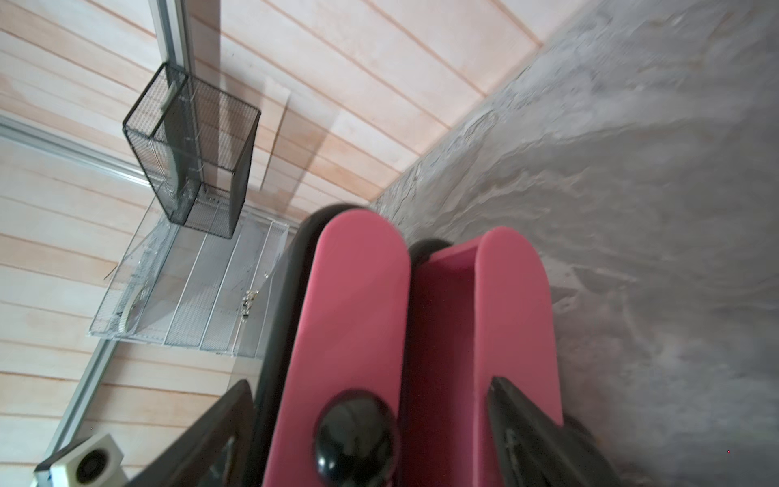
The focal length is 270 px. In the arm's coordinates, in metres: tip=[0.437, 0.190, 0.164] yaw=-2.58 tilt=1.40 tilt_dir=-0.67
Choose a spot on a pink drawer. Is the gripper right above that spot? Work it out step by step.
Pink drawer: pixel (350, 316)
Spot straight below the gripper: (378, 395)
Offset right in the picture ≈ -0.011 m
Offset up in the picture ≈ 0.031 m
Picture right, in the arm's axes = (cos(yaw), sin(yaw)) = (cos(-2.58), sin(-2.58)) = (-0.846, -0.533)
Picture up, in the arm's axes = (-sin(yaw), cos(yaw)) = (0.533, -0.846)
Move = offset right × picture right + offset up × picture up = -0.011 × (-0.846, -0.533) + 0.031 × (0.533, -0.846) = (0.026, -0.020) m
Target = tip + move = (0.437, 0.190) + (0.026, -0.020) = (0.463, 0.170) m
Length of the move = √(0.026² + (-0.020)²) = 0.033 m
Lined up (within 0.02 m)? 0.033 ≥ 0.02, so no
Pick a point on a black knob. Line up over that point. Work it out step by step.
Black knob: pixel (356, 429)
Spot straight below the gripper: (378, 395)
Offset right in the picture ≈ -0.004 m
Offset up in the picture ≈ -0.010 m
Picture right, in the arm's axes = (cos(yaw), sin(yaw)) = (cos(-2.58), sin(-2.58)) = (-0.846, -0.533)
Picture up, in the arm's axes = (-sin(yaw), cos(yaw)) = (0.533, -0.846)
Move = offset right × picture right + offset up × picture up = -0.004 × (-0.846, -0.533) + (-0.010) × (0.533, -0.846) = (-0.002, 0.011) m
Target = tip + move = (0.437, 0.190) + (-0.002, 0.011) = (0.435, 0.201) m
Length of the move = √((-0.002)² + 0.011²) = 0.011 m
Lined up to begin with (within 0.02 m)? 0.011 < 0.02, so yes
